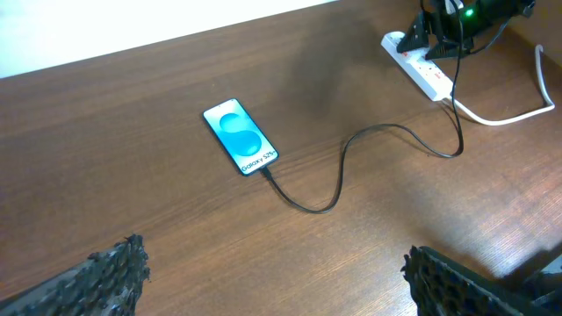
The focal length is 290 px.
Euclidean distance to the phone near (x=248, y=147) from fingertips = 42.9 cm
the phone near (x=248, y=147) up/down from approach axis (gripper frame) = 13.8 cm down
